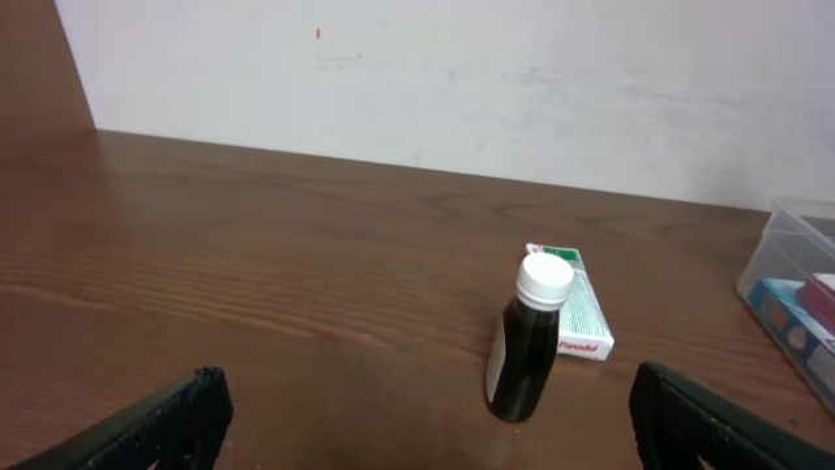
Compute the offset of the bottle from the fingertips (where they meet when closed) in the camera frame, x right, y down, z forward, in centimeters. [6.1, 3.5, 15.2]
